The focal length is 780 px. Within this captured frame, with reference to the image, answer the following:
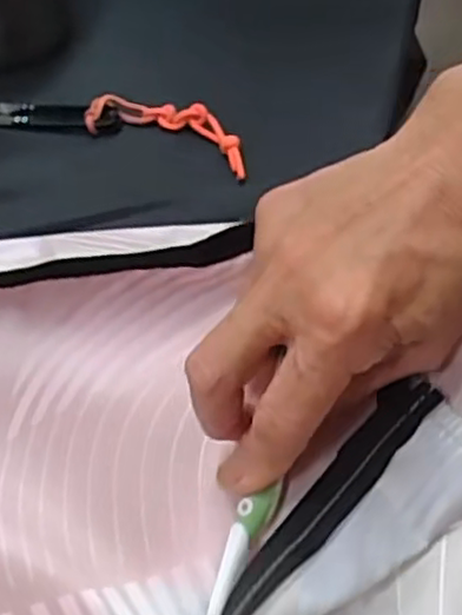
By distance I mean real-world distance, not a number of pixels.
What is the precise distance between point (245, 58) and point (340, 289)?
1.355ft

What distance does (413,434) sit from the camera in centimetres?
27.5

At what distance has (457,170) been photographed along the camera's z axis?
256 millimetres

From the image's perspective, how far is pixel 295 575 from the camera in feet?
0.854

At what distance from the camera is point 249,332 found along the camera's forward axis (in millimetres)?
251

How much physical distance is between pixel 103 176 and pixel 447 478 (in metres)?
0.289

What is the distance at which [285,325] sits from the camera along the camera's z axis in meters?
0.250

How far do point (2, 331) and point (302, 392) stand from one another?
13.2 centimetres

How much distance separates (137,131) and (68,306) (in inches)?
8.12

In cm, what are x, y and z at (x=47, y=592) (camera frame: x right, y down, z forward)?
(-6.3, 9.7, 27.2)

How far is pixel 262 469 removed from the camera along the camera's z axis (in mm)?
270

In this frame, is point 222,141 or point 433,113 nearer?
point 433,113

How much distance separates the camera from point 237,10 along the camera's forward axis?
0.589m

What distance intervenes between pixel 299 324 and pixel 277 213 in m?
0.047

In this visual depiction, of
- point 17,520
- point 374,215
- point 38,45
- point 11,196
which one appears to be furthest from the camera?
point 38,45

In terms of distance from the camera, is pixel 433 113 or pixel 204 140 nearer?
pixel 433 113

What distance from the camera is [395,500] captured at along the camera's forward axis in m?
0.273

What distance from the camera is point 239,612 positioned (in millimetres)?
254

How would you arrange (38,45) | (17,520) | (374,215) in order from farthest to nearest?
(38,45), (17,520), (374,215)

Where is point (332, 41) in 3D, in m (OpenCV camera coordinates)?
(0.078, -0.203, 0.591)

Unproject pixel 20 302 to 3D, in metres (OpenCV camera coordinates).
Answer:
(-0.084, -0.002, 0.312)

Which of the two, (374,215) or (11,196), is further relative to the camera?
(11,196)

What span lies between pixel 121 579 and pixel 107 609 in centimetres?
1.1
